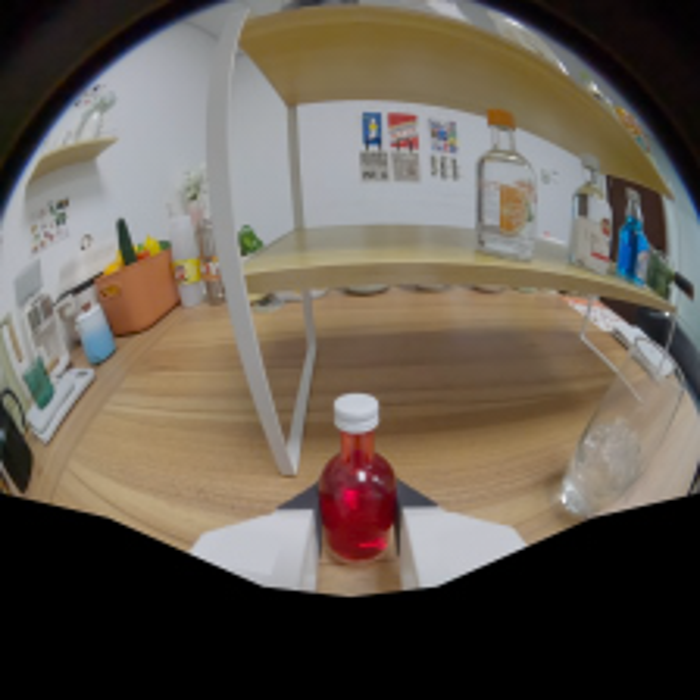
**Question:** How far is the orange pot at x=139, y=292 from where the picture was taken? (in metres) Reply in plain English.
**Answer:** The orange pot at x=139, y=292 lies at roughly 0.422 metres from the camera.

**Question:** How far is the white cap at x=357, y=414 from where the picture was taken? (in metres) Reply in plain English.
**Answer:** The white cap at x=357, y=414 lies at roughly 0.096 metres from the camera.

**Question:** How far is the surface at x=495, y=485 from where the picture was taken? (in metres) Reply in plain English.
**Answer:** The surface at x=495, y=485 lies at roughly 0.173 metres from the camera.

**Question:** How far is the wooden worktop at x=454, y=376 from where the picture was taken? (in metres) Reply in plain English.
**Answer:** The wooden worktop at x=454, y=376 lies at roughly 0.299 metres from the camera.

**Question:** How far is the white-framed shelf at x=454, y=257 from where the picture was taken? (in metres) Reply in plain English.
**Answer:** The white-framed shelf at x=454, y=257 lies at roughly 0.123 metres from the camera.

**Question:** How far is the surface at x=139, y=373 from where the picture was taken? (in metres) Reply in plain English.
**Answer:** The surface at x=139, y=373 lies at roughly 0.331 metres from the camera.

